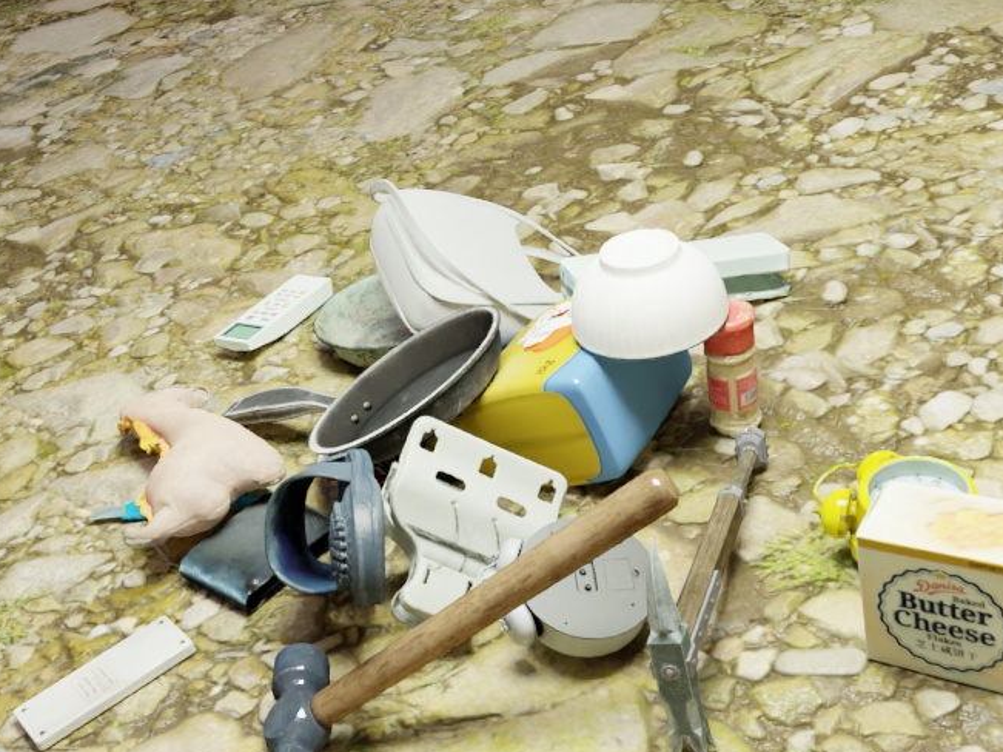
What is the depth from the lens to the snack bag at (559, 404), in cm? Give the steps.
Opposite edges: (502, 351), (658, 431)
Actual size across the line of sight ≈ 14.4 cm
Apparent size = √((658 - 502)² + (431 - 351)²) = 175 px
Focal length ≈ 1410 px
Distance from the camera = focal length · actual size / apparent size = 1410 · 14.4 / 175 = 116.0 cm
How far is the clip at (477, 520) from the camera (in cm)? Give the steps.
Opposite edges: (420, 417), (420, 623)
Actual size across the line of sight ≈ 14.9 cm
Apparent size = 623 - 417 = 206 px
Distance from the camera = focal length · actual size / apparent size = 1410 · 14.9 / 206 = 102.0 cm
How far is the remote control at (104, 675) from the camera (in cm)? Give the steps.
Opposite edges: (24, 733), (182, 630)
Actual size across the line of sight ≈ 14.2 cm
Apparent size = √((182 - 24)² + (733 - 630)²) = 189 px
Distance from the camera = focal length · actual size / apparent size = 1410 · 14.2 / 189 = 105.9 cm
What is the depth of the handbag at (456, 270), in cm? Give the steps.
Opposite edges: (374, 216), (573, 252)
Actual size across the line of sight ≈ 18.9 cm
Apparent size = √((573 - 374)² + (252 - 216)²) = 202 px
Distance from the camera = focal length · actual size / apparent size = 1410 · 18.9 / 202 = 131.9 cm
